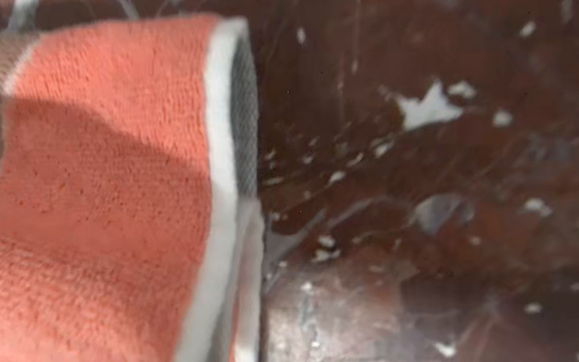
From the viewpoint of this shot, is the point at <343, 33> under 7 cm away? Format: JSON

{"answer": false}

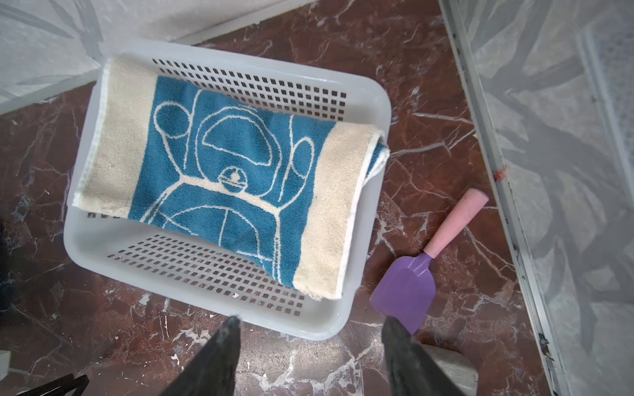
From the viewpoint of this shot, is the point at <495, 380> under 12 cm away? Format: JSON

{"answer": false}

